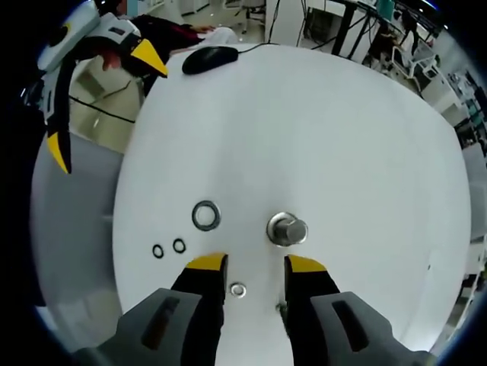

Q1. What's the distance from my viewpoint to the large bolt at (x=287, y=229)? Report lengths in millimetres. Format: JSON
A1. {"result_mm": 111}

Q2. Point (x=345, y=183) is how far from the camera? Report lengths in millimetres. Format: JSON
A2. {"result_mm": 183}

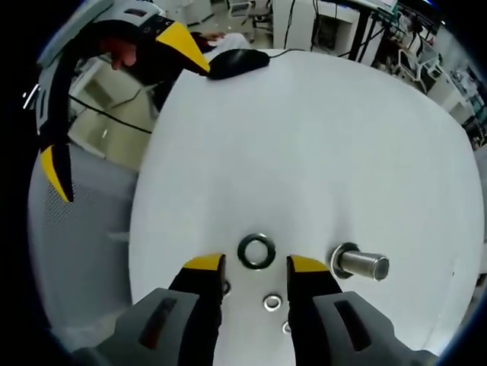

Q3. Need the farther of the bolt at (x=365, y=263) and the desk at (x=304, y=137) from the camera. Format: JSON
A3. {"result": "desk"}

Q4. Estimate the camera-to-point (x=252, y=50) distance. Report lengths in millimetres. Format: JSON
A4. {"result_mm": 203}

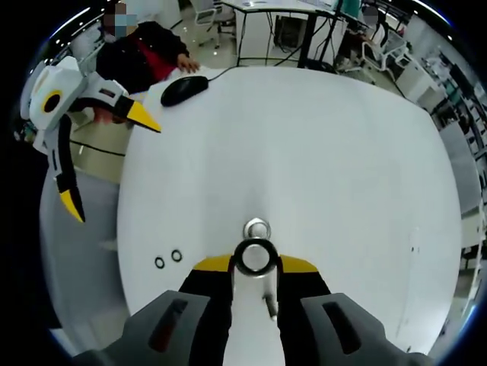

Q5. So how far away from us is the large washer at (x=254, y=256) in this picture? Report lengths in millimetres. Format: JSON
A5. {"result_mm": 207}

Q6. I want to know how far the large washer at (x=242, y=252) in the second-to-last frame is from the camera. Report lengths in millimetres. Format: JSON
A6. {"result_mm": 146}

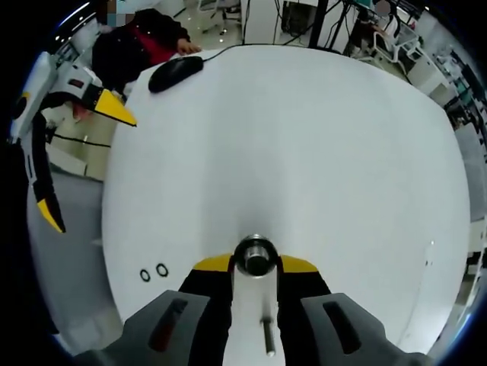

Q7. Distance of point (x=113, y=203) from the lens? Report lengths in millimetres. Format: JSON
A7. {"result_mm": 186}

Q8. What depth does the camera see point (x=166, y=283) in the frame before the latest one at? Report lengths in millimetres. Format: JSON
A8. {"result_mm": 192}

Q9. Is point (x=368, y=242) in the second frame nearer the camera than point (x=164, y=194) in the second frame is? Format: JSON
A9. {"result": true}

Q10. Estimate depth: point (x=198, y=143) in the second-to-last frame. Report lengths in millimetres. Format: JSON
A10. {"result_mm": 258}

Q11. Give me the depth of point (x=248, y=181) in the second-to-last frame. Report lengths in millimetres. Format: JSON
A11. {"result_mm": 239}

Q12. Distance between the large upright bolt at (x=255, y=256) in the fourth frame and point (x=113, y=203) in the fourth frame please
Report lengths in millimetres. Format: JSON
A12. {"result_mm": 232}

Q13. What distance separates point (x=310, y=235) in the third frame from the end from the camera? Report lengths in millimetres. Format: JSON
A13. {"result_mm": 144}

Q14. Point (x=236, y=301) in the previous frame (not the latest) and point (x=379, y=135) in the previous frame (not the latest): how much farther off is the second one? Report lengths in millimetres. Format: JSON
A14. {"result_mm": 81}

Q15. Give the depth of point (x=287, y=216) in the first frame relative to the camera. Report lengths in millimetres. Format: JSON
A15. {"result_mm": 168}

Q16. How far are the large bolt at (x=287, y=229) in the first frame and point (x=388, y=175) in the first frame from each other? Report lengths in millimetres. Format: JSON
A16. {"result_mm": 208}

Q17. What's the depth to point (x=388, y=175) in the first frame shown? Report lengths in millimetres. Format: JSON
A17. {"result_mm": 182}

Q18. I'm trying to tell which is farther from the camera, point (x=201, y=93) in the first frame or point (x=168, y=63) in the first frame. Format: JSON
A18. {"result": "point (x=168, y=63) in the first frame"}

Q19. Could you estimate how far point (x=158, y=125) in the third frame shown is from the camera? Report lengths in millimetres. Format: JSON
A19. {"result_mm": 157}

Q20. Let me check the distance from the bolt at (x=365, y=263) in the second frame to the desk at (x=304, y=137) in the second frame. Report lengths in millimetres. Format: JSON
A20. {"result_mm": 146}

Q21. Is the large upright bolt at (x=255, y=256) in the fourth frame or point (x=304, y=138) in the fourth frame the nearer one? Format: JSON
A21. {"result": "large upright bolt at (x=255, y=256) in the fourth frame"}

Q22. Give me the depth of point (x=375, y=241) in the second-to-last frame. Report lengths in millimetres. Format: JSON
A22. {"result_mm": 206}

